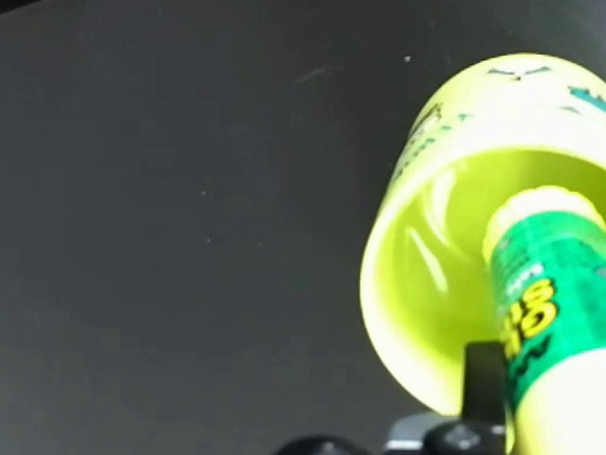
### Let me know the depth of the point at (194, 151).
About 32.9 cm

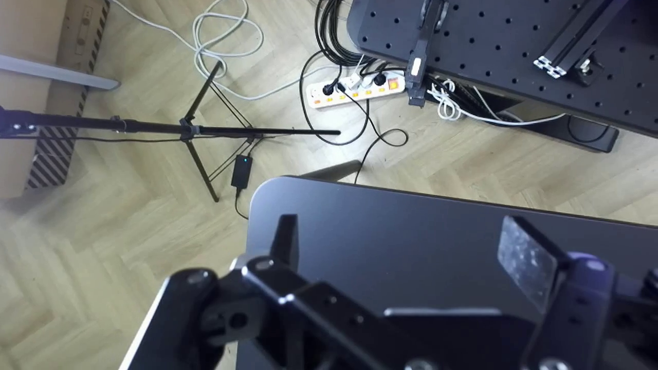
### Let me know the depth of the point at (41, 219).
About 213.0 cm

